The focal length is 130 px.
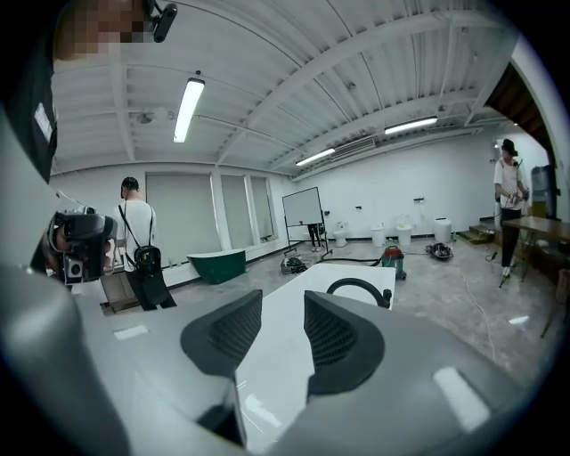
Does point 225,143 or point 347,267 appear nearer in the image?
point 347,267

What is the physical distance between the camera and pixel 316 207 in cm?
343.9

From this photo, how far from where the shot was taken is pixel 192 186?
9.965ft

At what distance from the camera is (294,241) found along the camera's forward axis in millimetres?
5121

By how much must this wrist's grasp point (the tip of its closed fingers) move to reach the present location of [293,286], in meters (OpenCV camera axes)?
(0.106, 0.465, 0.977)

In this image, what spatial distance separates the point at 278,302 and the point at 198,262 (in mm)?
2255

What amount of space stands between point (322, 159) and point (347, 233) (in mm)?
2747

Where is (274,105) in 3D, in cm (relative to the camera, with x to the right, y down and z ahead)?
(-10.5, -178.3, 161.3)

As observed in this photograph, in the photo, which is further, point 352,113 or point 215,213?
point 215,213

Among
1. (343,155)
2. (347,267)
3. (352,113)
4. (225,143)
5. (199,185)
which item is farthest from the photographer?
(343,155)

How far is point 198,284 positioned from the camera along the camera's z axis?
8.636 ft

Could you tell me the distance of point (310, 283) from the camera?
1221 mm

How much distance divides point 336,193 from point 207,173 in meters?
4.204

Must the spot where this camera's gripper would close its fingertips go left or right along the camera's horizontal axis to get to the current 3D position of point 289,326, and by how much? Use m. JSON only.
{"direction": "right", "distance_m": 0.071}

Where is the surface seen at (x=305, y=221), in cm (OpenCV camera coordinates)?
(65.6, -11.5, 377.4)

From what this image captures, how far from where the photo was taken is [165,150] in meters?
2.181

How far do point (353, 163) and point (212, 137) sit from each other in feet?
13.740

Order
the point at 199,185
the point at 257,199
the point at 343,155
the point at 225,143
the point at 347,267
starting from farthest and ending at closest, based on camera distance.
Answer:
the point at 257,199 > the point at 343,155 > the point at 199,185 > the point at 225,143 > the point at 347,267

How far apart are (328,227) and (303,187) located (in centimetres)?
197.2

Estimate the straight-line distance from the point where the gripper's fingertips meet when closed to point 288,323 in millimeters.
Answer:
1086

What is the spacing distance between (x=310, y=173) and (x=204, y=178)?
11.642 feet

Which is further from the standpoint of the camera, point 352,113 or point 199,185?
point 199,185

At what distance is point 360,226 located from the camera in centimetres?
419.0

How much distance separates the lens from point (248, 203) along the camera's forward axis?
415.0cm

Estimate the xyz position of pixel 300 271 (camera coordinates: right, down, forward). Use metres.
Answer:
(0.389, 0.952, 2.700)

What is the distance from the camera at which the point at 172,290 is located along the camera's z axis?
7.603ft

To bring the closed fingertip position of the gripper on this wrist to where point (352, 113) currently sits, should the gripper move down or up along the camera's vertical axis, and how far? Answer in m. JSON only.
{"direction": "up", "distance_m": 2.348}
